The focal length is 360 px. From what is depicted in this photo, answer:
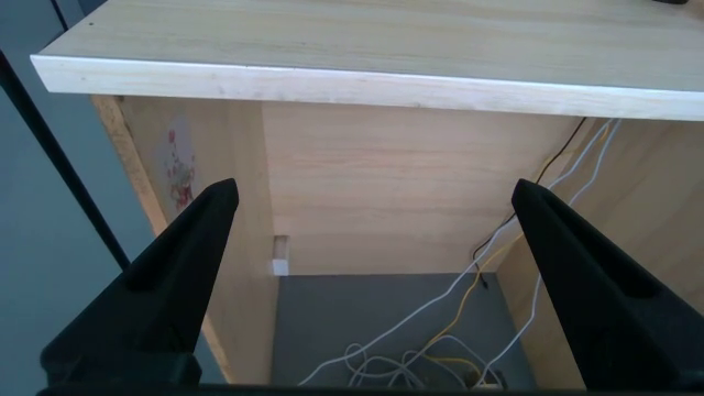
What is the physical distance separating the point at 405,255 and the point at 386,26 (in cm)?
94.4

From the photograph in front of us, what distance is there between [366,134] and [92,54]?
2.069 feet

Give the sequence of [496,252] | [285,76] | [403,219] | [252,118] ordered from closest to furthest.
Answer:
[285,76] → [252,118] → [403,219] → [496,252]

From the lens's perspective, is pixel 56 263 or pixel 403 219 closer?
pixel 403 219

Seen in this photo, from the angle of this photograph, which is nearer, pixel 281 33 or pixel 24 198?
pixel 281 33

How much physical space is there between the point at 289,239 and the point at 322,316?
9.91 inches

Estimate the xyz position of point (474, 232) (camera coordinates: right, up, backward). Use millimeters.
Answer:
(368, -61, -1068)

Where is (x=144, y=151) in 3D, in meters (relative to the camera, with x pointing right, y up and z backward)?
(-0.142, 0.043, -0.252)

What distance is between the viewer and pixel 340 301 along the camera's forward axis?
110.3 centimetres

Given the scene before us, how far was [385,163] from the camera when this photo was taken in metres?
0.847

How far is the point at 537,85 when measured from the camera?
0.195 m

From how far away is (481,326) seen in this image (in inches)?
43.37

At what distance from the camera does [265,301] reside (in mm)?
852

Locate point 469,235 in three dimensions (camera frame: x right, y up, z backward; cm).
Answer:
(35.4, -7.1, -107.5)

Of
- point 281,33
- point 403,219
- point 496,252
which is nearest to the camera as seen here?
point 281,33

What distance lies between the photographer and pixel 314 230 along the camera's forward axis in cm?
99.9

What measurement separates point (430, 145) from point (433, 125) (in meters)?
0.053

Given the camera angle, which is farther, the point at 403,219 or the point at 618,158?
the point at 403,219

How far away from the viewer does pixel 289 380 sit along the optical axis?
966 mm

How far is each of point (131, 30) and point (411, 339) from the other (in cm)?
102.2

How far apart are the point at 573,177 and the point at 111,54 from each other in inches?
37.42

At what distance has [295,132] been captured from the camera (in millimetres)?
762

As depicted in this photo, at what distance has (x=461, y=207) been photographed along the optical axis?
98.1 cm
